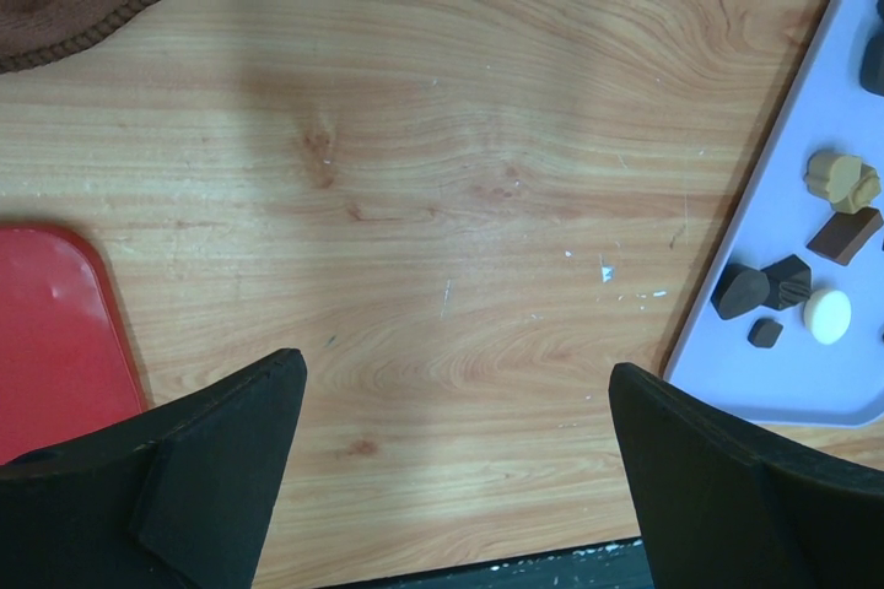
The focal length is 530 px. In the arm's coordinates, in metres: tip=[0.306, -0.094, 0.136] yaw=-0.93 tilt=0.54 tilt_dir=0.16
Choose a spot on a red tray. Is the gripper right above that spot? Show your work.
Red tray: at (33, 383)
Going straight down, the gripper lands at: (389, 240)
Error right in the image ≈ -0.170 m
Error up in the image ≈ -0.059 m
Image right, in the arm's axes = (cos(yaw), sin(yaw)) = (cos(-0.93), sin(-0.93)) = (0.598, -0.802)
Image up, in the arm's axes = (-sin(yaw), cos(yaw)) = (0.802, 0.598)
Move = error right × image right + error up × image up = -0.170 × (0.598, -0.802) + (-0.059) × (0.802, 0.598) = (-0.149, 0.101) m
Goal = tip + move = (0.306, -0.094) + (-0.149, 0.101) = (0.157, 0.007) m
Length of the move = √((-0.149)² + 0.101²) = 0.180 m
Lined up (within 0.02 m)? 0.180 ≥ 0.02, so no
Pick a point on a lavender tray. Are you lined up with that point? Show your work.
Lavender tray: at (804, 383)
Going straight down, the gripper lands at: (389, 240)
Error right in the image ≈ 0.300 m
Error up in the image ≈ -0.126 m
Image right, in the arm's axes = (cos(yaw), sin(yaw)) = (cos(-0.93), sin(-0.93)) = (0.598, -0.802)
Image up, in the arm's axes = (-sin(yaw), cos(yaw)) = (0.802, 0.598)
Move = error right × image right + error up × image up = 0.300 × (0.598, -0.802) + (-0.126) × (0.802, 0.598) = (0.078, -0.316) m
Goal = tip + move = (0.306, -0.094) + (0.078, -0.316) = (0.384, -0.410) m
Length of the move = √(0.078² + (-0.316)²) = 0.325 m
Lined up (within 0.02 m)? 0.325 ≥ 0.02, so no
